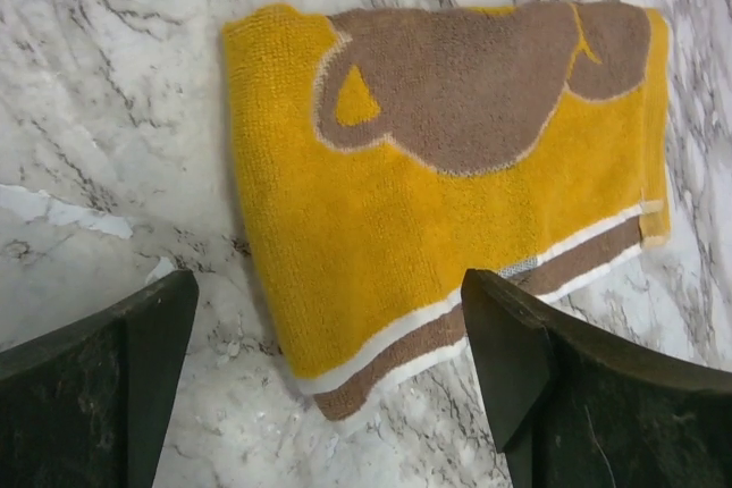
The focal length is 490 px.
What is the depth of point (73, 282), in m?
0.138
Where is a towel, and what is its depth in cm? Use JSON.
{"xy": [448, 141], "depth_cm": 19.2}
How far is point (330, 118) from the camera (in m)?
0.162
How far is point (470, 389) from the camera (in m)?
0.223
